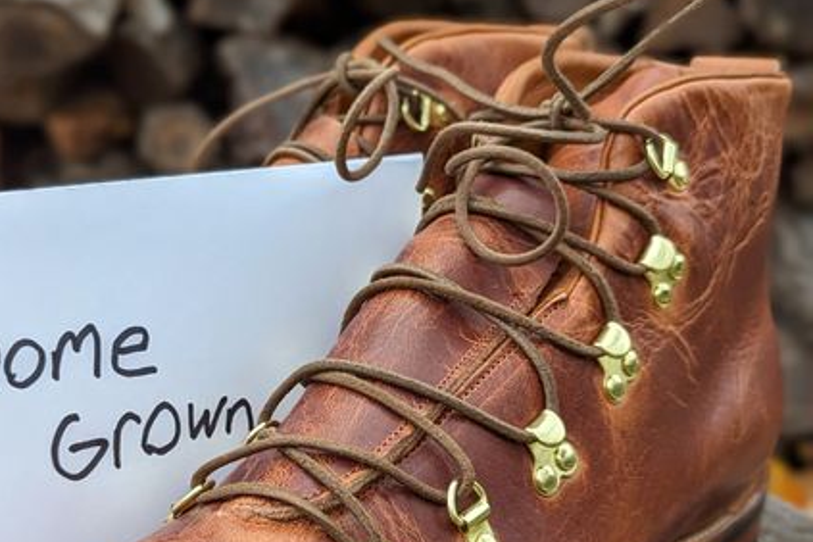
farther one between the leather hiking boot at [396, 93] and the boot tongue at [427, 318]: The leather hiking boot.
